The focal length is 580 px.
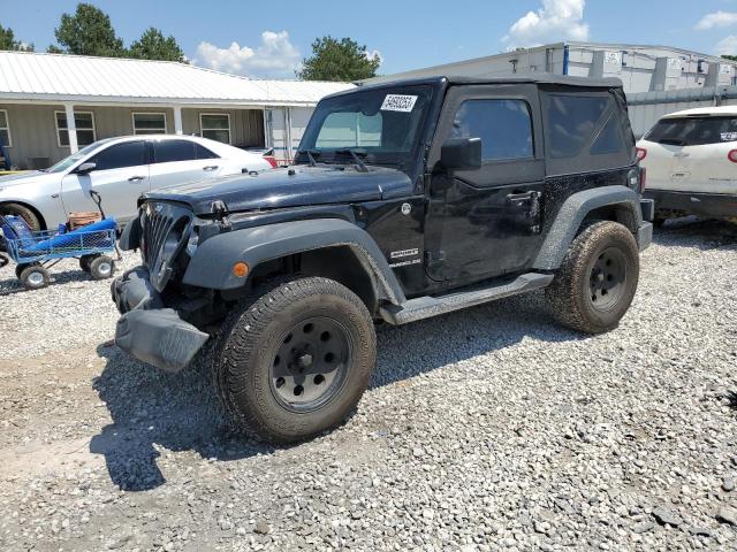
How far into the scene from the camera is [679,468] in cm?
297

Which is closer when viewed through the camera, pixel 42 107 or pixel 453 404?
pixel 453 404

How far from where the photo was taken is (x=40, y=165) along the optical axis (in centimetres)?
1864

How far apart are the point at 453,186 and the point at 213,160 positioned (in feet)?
21.8

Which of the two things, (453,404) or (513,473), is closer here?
(513,473)

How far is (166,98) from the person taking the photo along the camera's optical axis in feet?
59.7

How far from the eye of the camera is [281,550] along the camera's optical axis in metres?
2.46

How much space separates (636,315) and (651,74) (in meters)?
16.6

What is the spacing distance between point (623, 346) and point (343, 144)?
2710 mm

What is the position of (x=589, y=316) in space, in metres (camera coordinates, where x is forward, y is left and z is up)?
(4.67, -1.78, -0.33)

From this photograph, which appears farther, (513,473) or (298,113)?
(298,113)

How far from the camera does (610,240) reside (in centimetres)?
472

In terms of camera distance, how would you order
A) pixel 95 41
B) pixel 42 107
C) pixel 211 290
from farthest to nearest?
pixel 95 41, pixel 42 107, pixel 211 290

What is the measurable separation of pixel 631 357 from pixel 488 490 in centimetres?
214

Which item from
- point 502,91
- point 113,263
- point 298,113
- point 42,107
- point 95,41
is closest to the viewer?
point 502,91

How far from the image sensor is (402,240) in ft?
12.1

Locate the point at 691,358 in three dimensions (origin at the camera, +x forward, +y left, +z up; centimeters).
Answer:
(433, -242, -62)

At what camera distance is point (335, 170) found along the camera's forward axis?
3.93 meters

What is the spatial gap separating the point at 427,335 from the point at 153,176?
600cm

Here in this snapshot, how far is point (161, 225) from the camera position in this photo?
362 cm

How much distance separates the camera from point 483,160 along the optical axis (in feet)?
13.4

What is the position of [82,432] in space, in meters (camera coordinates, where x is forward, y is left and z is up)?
(3.47, 1.71, -0.94)

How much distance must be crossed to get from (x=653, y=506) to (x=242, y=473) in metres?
2.00
